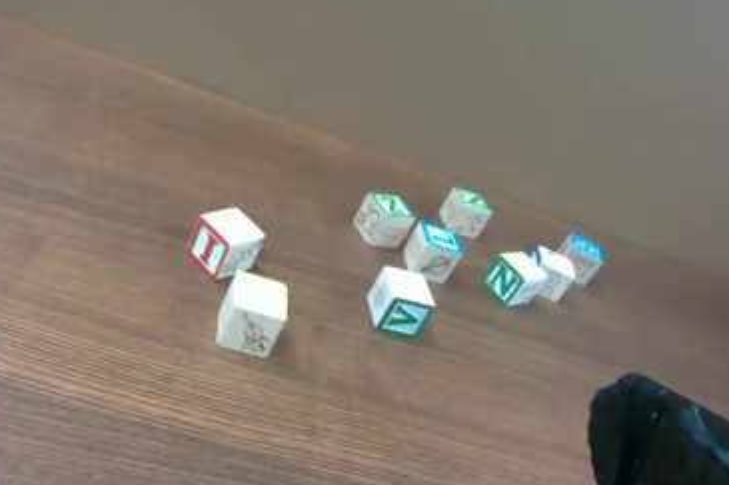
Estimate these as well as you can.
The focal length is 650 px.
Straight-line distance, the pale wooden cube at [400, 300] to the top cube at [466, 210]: 18 centimeters.
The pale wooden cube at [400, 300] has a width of 4 centimeters.
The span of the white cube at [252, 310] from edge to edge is 3 centimeters.
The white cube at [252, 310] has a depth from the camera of 34 centimeters.
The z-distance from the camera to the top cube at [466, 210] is 55 centimeters.
